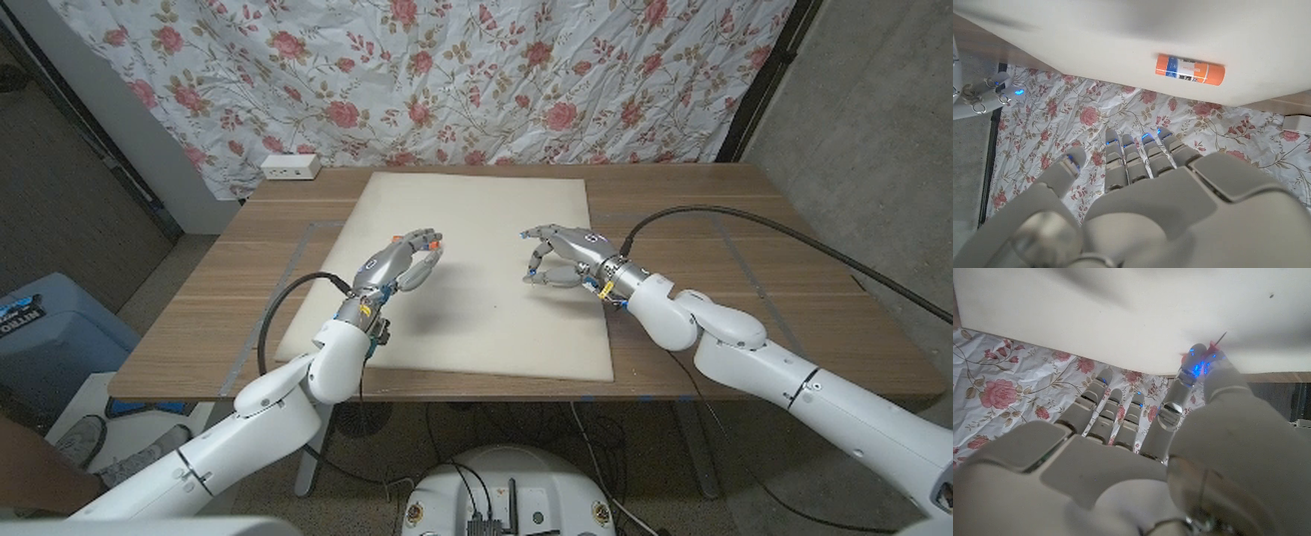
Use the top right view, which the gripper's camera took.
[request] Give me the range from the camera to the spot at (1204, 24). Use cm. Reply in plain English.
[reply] Roughly 17.0 centimetres.
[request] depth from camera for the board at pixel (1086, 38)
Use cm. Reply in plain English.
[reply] Estimated at 26.9 centimetres.
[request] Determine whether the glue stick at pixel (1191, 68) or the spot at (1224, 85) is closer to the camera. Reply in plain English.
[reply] The glue stick at pixel (1191, 68), I think.
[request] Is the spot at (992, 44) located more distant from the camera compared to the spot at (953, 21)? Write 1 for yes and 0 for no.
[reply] 1
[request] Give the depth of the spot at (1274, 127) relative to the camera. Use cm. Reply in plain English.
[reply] Around 54.8 centimetres.
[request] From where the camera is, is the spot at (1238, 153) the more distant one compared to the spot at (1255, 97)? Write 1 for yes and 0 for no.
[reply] 1
